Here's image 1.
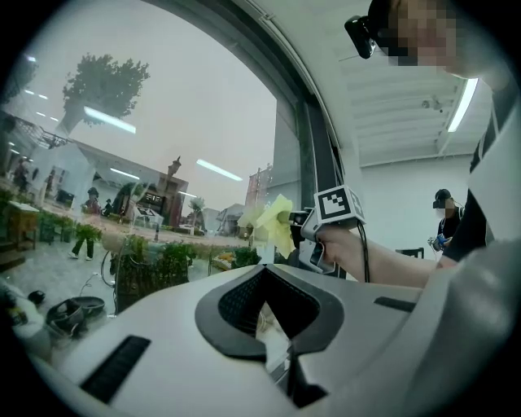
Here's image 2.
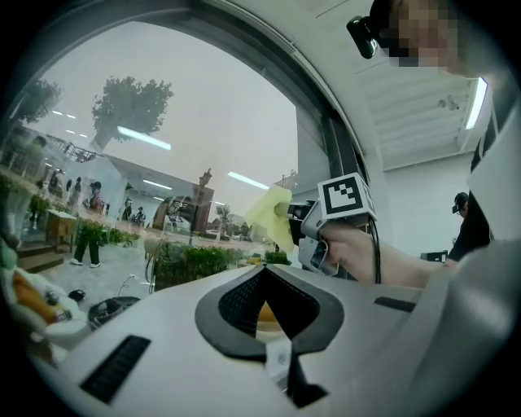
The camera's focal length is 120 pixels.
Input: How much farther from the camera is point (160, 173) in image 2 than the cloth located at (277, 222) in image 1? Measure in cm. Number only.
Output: 4.9
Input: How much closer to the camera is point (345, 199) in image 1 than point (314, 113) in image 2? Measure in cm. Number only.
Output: 89.4
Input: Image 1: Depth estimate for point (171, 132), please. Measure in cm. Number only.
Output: 33.1
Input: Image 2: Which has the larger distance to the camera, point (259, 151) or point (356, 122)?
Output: point (356, 122)
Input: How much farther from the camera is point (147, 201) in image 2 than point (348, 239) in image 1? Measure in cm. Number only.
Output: 13.5
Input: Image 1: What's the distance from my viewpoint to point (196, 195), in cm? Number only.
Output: 40.7
